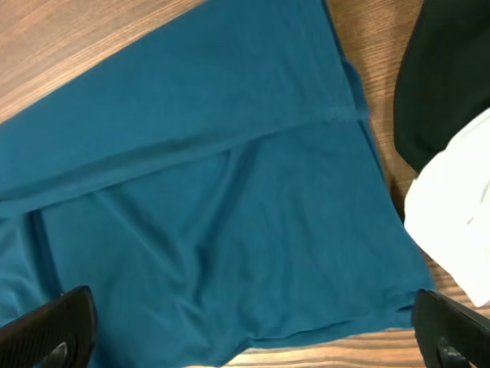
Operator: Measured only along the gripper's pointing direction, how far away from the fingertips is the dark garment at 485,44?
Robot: ~6.2 inches
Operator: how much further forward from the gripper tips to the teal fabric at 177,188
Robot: ~9.8 inches
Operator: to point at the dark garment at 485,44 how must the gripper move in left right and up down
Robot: right by 5.6 inches; up by 2.5 inches
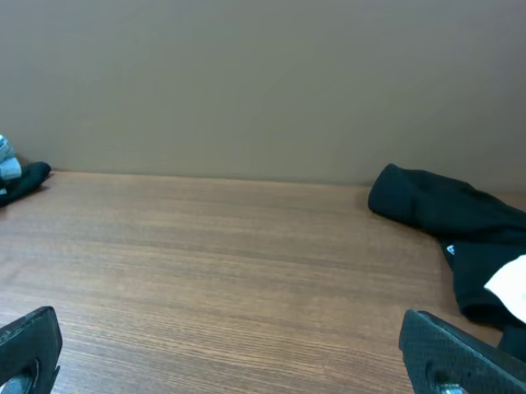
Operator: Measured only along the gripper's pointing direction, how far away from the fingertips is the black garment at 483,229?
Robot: ~10.9 inches
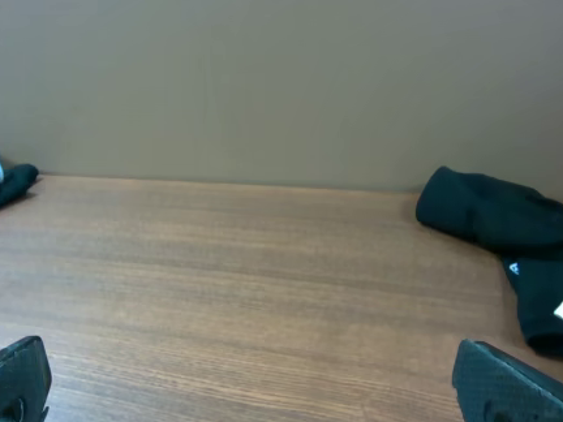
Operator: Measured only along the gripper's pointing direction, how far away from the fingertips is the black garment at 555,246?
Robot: ~10.8 inches
